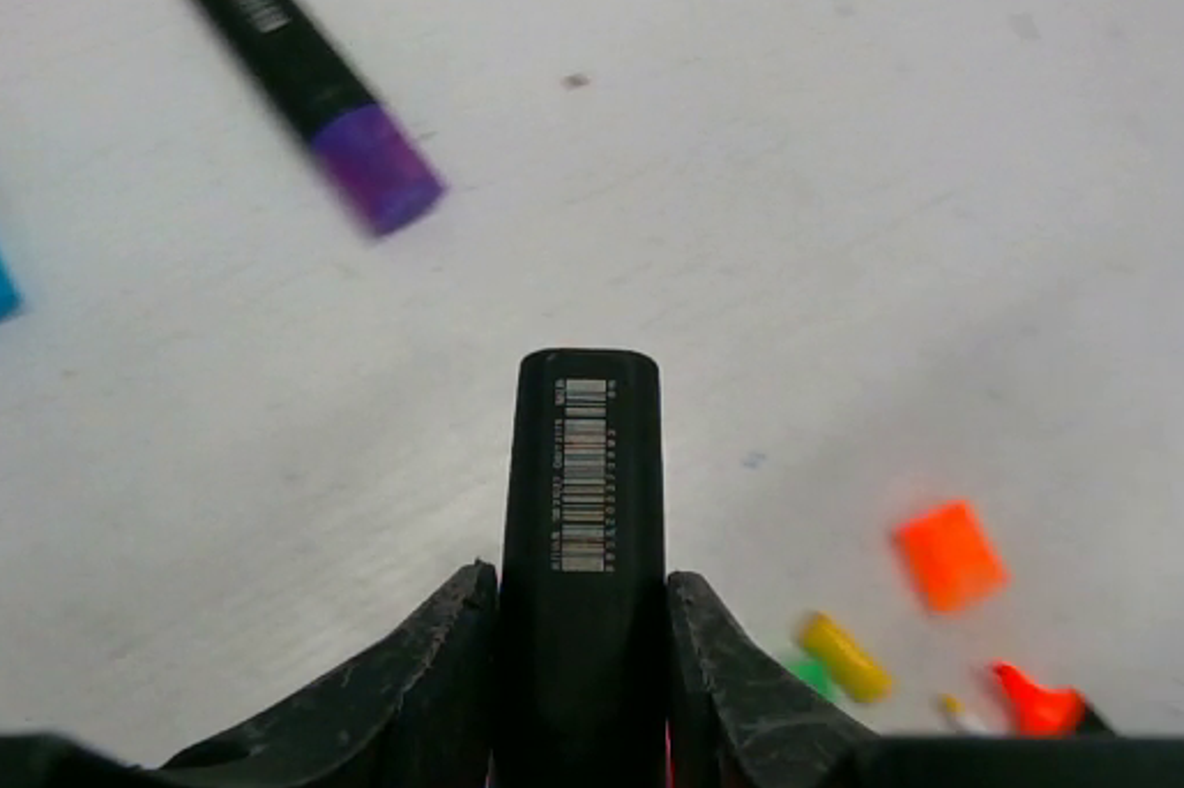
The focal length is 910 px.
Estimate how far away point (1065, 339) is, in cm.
33.0
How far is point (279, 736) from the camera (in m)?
0.077
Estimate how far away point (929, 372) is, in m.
0.313
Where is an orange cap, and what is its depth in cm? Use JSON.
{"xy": [947, 556], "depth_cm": 28.9}
